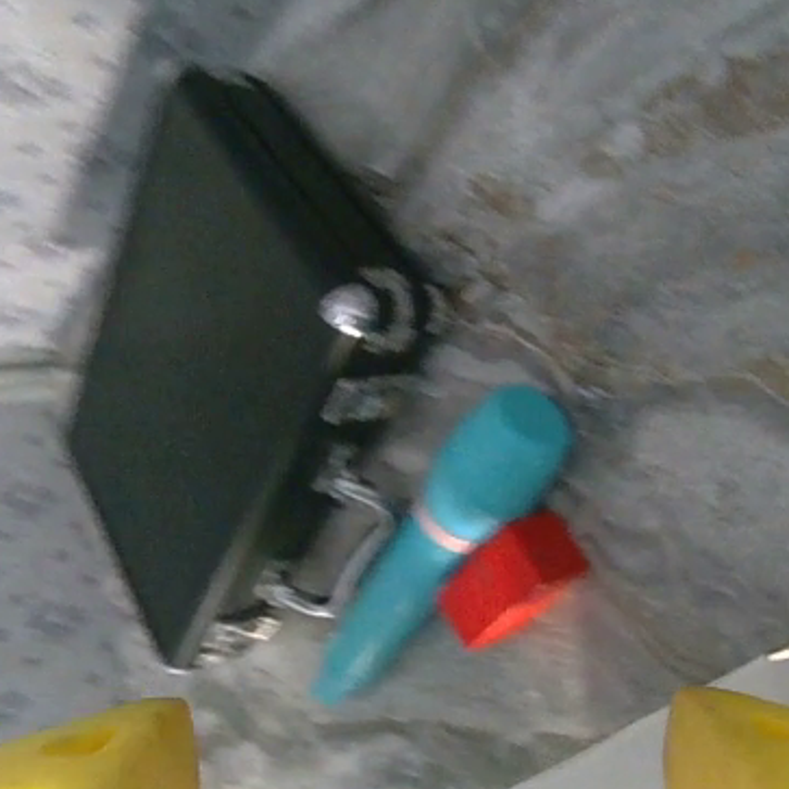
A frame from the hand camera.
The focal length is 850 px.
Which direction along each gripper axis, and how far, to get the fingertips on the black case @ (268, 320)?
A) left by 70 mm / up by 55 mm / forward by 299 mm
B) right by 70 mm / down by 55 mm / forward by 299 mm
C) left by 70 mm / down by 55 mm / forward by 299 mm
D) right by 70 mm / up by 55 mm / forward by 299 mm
C) left by 70 mm / down by 55 mm / forward by 299 mm
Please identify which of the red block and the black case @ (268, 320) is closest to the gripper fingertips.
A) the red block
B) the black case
A) the red block
